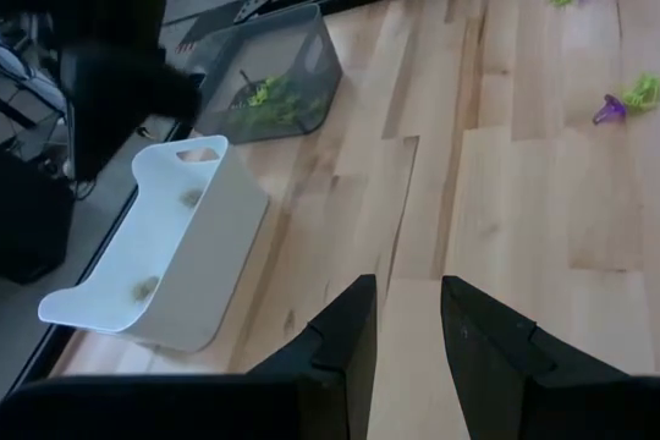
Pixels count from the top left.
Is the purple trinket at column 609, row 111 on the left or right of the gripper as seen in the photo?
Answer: Right for the purple trinket at column 609, row 111.
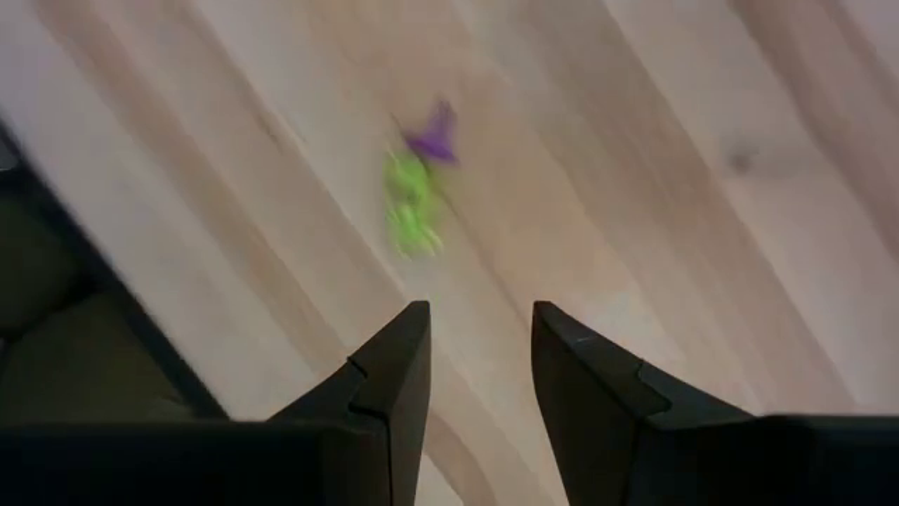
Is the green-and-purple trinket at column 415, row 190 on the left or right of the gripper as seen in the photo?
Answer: Left for the green-and-purple trinket at column 415, row 190.
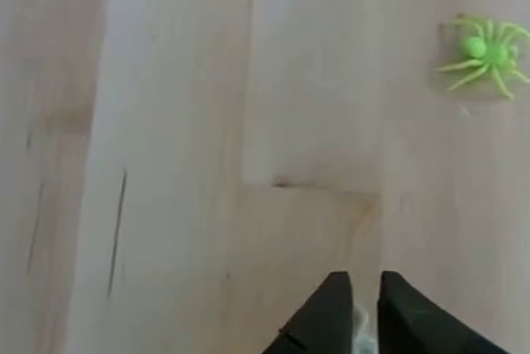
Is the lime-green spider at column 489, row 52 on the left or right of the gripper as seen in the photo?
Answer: Right for the lime-green spider at column 489, row 52.
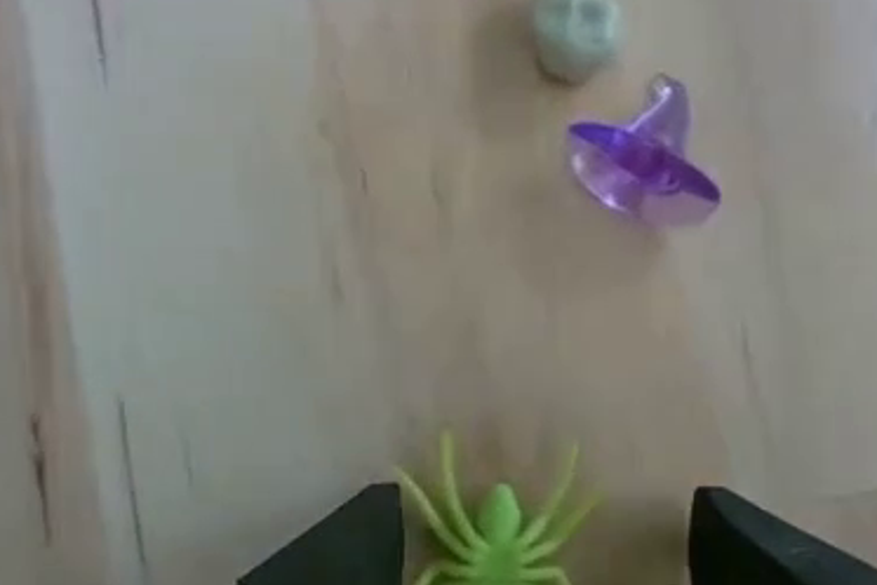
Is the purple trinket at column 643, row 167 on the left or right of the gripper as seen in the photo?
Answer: Right for the purple trinket at column 643, row 167.
